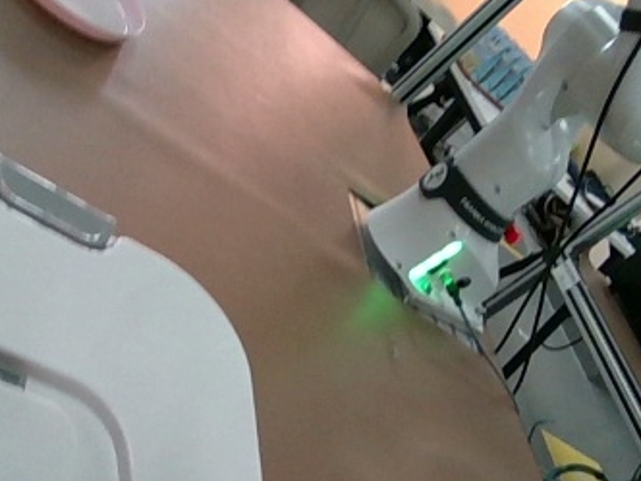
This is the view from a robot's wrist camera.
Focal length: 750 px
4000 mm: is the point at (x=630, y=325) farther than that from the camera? No
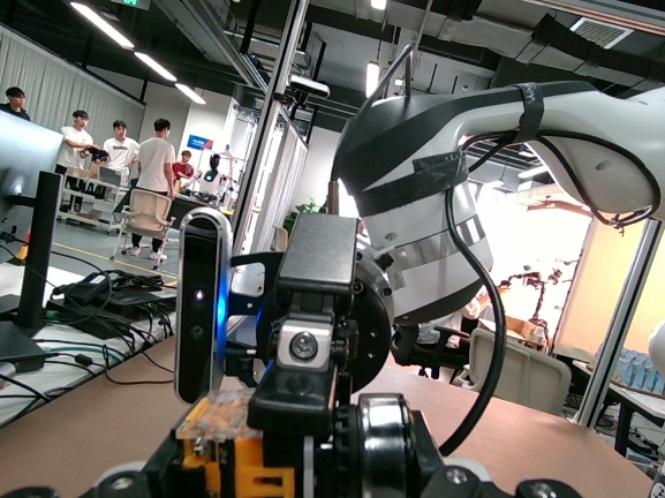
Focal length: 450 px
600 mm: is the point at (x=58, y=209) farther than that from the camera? Yes
